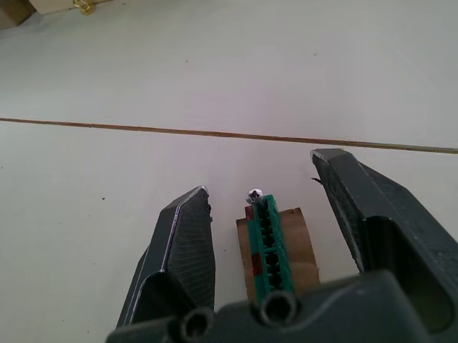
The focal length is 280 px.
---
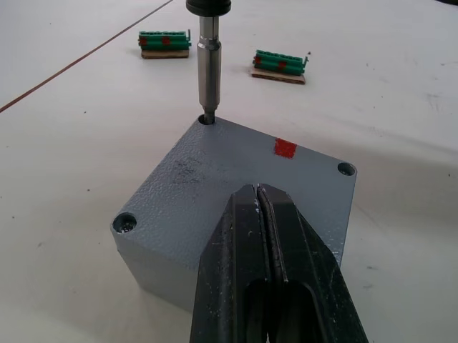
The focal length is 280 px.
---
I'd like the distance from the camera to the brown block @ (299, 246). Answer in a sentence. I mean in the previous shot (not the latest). Looking through the camera, the brown block @ (299, 246) is about 104 millimetres away.
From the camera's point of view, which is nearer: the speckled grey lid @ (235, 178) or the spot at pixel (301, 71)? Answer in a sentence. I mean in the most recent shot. For the speckled grey lid @ (235, 178) versus the spot at pixel (301, 71), closer to the camera is the speckled grey lid @ (235, 178).
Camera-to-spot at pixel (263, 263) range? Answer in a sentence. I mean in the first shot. From where the picture was taken, the spot at pixel (263, 263) is about 93 millimetres away.
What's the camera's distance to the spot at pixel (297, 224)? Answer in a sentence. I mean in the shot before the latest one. The spot at pixel (297, 224) lies at roughly 107 millimetres from the camera.
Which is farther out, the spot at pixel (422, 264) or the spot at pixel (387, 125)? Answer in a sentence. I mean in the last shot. Of the spot at pixel (422, 264) and the spot at pixel (387, 125), the camera is farther from the spot at pixel (387, 125).
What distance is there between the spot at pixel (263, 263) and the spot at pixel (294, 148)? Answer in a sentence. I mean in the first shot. From the spot at pixel (263, 263) to the spot at pixel (294, 148) it is 65 millimetres.
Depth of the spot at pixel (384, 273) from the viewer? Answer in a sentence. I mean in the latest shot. Measured from the camera, the spot at pixel (384, 273) is 148 millimetres away.
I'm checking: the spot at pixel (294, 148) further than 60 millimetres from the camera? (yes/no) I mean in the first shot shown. Yes.
